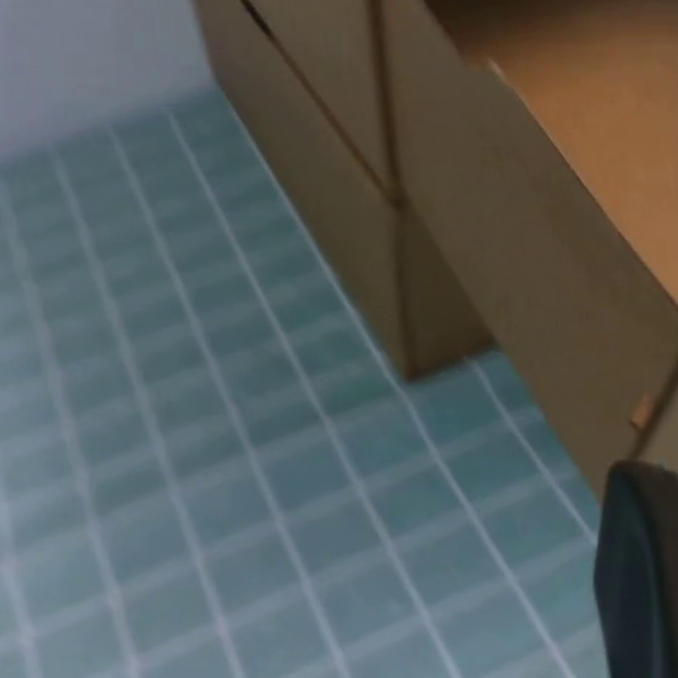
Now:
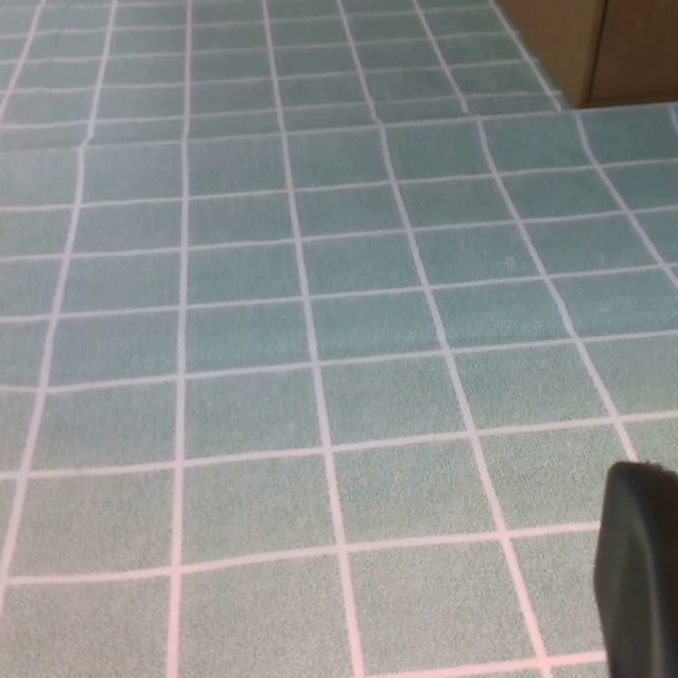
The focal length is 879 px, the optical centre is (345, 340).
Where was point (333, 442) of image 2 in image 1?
out of view
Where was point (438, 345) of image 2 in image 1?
out of view
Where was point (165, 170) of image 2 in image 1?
[84, 564]
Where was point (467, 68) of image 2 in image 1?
[305, 343]
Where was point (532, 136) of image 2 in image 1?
[379, 430]
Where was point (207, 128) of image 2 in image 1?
[104, 495]
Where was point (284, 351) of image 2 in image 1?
out of view
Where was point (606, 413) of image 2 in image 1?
out of view
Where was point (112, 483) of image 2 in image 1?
out of view
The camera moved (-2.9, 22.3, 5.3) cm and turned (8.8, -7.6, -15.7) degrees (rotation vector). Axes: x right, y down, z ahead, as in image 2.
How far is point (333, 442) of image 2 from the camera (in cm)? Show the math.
In image 1: out of view, so can't triangulate
Depth ~ 26.5 cm
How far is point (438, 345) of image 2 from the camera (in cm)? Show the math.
In image 1: out of view, so can't triangulate
Depth ~ 29.7 cm
